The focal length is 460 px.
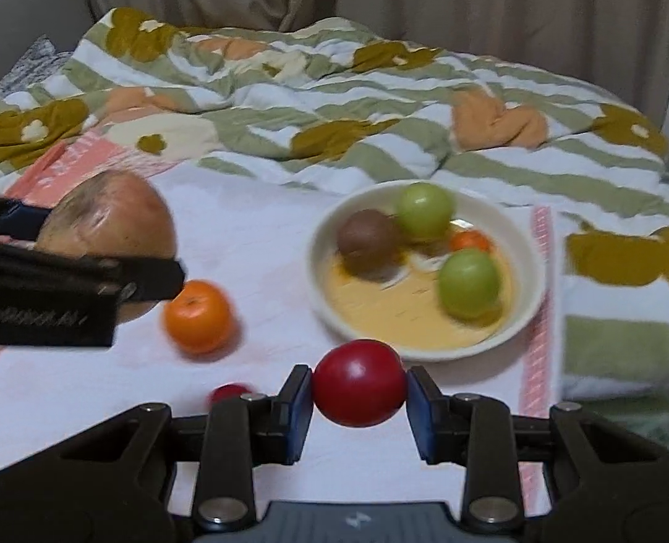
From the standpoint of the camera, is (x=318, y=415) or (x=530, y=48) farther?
(x=530, y=48)

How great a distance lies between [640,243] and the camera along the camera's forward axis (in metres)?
0.536

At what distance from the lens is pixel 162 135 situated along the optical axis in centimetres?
90.4

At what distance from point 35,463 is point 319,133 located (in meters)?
0.883

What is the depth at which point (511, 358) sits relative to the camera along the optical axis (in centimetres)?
33.7

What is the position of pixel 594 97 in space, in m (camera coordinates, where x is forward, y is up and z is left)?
(1.032, 0.468, -0.690)

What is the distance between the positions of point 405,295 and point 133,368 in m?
0.235

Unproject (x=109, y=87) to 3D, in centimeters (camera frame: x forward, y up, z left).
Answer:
(111.6, 51.4, 63.9)

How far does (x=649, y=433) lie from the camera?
0.515 m

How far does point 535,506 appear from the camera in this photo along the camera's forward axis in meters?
0.222

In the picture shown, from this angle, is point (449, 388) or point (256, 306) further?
point (256, 306)

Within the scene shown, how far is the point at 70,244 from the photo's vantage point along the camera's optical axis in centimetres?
16.8

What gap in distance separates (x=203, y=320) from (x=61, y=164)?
41.9 centimetres

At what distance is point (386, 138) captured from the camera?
82.3 cm

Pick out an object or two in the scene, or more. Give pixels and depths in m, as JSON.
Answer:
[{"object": "small red fruit", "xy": [360, 391], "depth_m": 0.133}, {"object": "mandarin", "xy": [198, 315], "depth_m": 0.334}, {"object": "cloth", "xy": [252, 234], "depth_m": 0.451}]

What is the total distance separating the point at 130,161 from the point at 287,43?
0.856 meters

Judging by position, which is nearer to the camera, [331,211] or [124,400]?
[124,400]

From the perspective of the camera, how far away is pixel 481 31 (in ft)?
4.170
